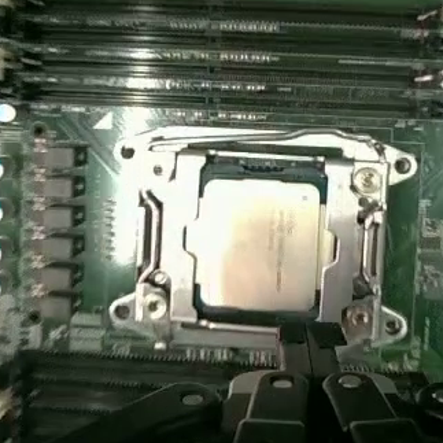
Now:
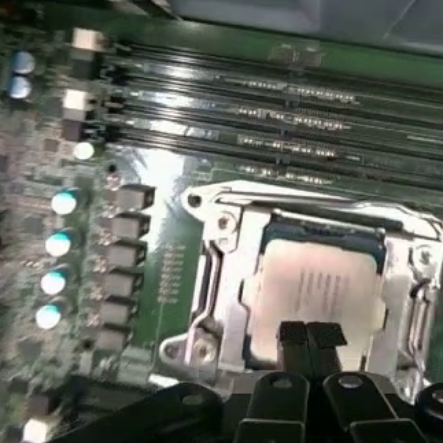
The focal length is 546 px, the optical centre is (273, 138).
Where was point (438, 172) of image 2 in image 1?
[371, 92]
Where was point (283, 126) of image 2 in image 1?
[209, 65]
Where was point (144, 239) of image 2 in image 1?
[80, 199]
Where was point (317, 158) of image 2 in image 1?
[248, 93]
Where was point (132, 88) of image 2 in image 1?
[49, 43]
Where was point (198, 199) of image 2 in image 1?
[131, 151]
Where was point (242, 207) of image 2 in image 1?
[176, 153]
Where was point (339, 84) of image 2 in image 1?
[261, 14]
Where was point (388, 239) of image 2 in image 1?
[329, 167]
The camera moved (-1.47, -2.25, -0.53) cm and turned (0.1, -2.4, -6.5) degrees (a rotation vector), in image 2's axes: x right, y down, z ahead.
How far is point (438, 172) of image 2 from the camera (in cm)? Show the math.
In image 1: (371, 92)
Lens distortion: small
With the camera's turn undone = (371, 92) rotated by (-0.1, 2.4, 6.5) degrees = (399, 105)
Parallax in y = 105 - 172 = -67 px
Pixels from centre = 105 - 138 = -33 px
Depth = (focal length × move down - pixels from centre × move ahead) / parallax = (546 × (-2.25) - (-33) × (-0.53)) / (-67) = (-1228.5 - 17.49) / (-67) = -1245.99 / (-67) = 18.6 cm
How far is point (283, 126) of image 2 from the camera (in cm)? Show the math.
In image 1: (209, 65)
Lens distortion: small
With the camera's turn undone = (209, 65) rotated by (-0.1, 2.4, 6.5) degrees = (241, 61)
Parallax in y = 61 - 126 = -65 px
Pixels from centre = 61 - 138 = -77 px
Depth = (focal length × move down - pixels from centre × move ahead) / parallax = (546 × (-2.25) - (-77) × (-0.53)) / (-65) = (-1228.5 - 40.81) / (-65) = -1269.31 / (-65) = 19.5 cm
